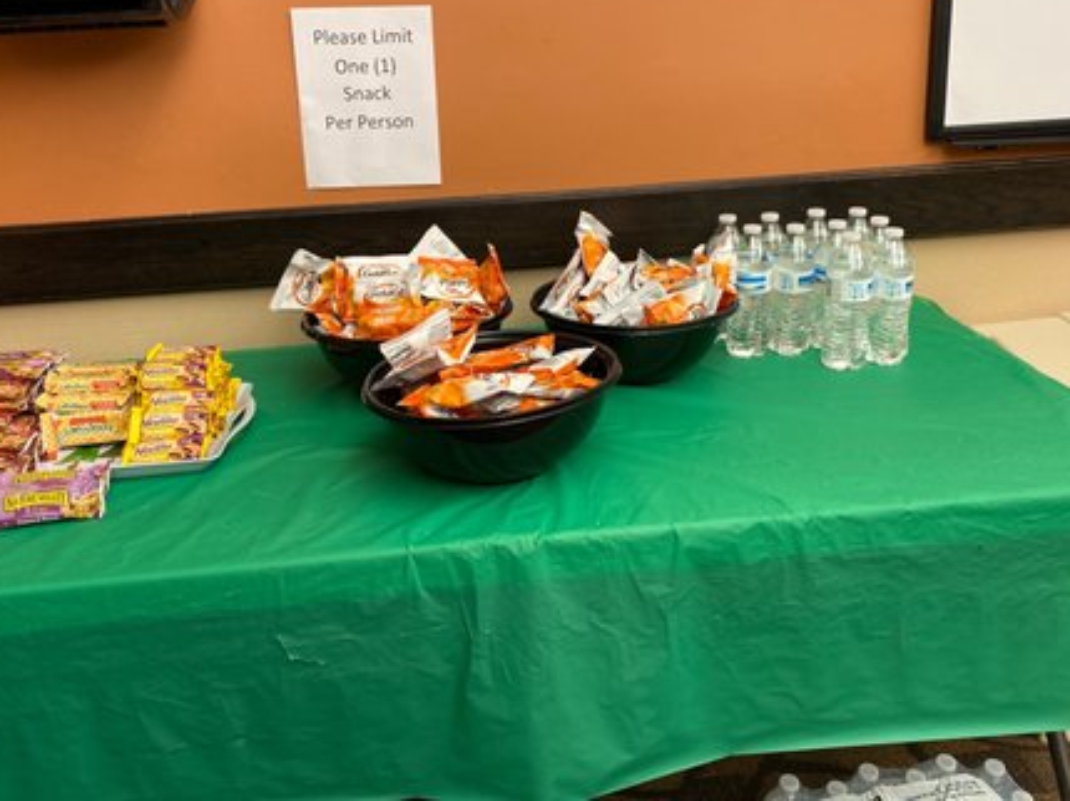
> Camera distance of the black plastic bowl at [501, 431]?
Somewhere near 141.1 cm.
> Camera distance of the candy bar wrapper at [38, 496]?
Somewhere near 145.9 cm.
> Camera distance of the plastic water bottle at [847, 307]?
Somewhere near 176.1 cm.
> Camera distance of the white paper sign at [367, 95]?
Somewhere near 190.3 cm.
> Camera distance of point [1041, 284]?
Somewhere near 209.9 cm.
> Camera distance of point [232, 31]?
Somewhere near 187.1 cm.
